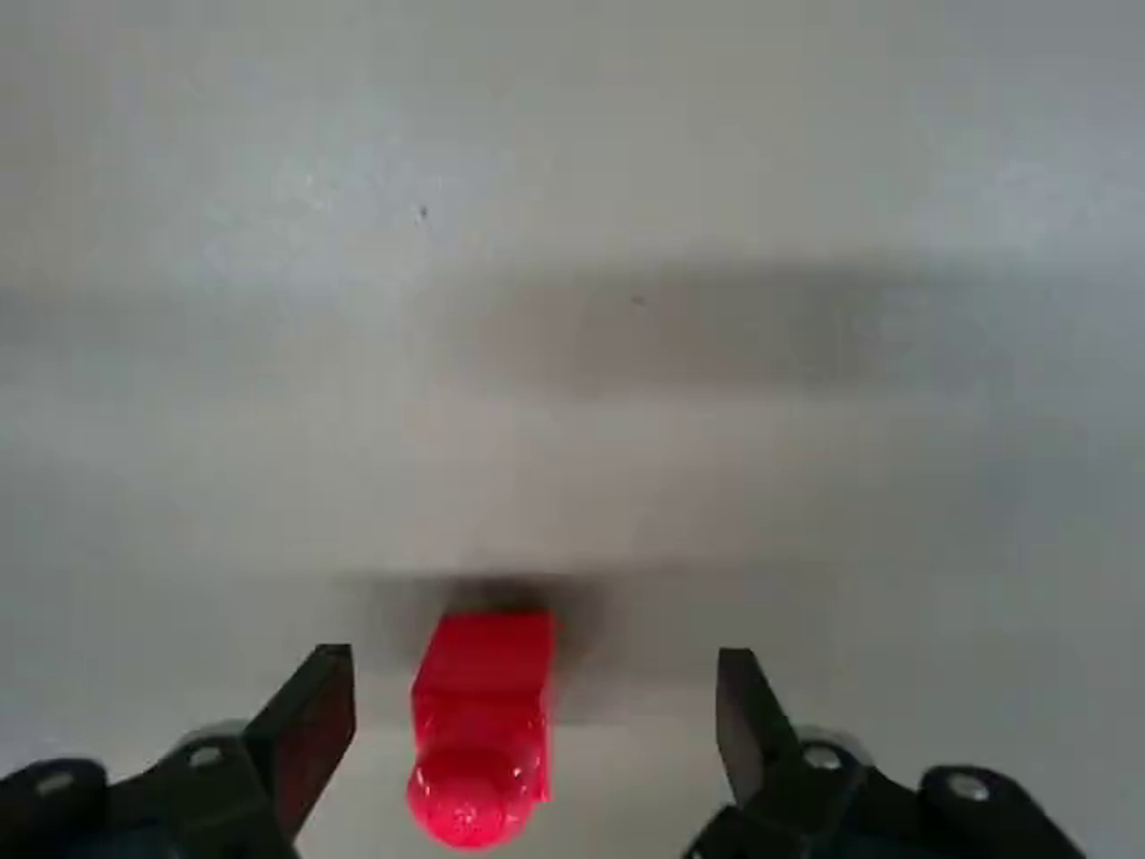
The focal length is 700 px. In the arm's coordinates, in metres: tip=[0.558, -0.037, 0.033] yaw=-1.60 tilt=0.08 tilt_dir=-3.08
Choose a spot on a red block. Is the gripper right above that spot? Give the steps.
Red block: pixel (478, 779)
Where the gripper would land: (544, 613)
Offset right in the picture ≈ -0.012 m
Offset up in the picture ≈ -0.013 m
Picture right, in the arm's axes = (cos(yaw), sin(yaw)) = (cos(-1.60), sin(-1.60)) = (-0.029, -1.000)
Picture up, in the arm's axes = (-sin(yaw), cos(yaw)) = (1.000, -0.029)
Move = offset right × picture right + offset up × picture up = -0.012 × (-0.029, -1.000) + (-0.013) × (1.000, -0.029) = (-0.013, 0.012) m
Target = tip + move = (0.558, -0.037) + (-0.013, 0.012) = (0.545, -0.025) m
Distance to move = √((-0.013)² + 0.012²) = 0.018 m
Lined up (within 0.02 m)? 0.018 < 0.02, so yes
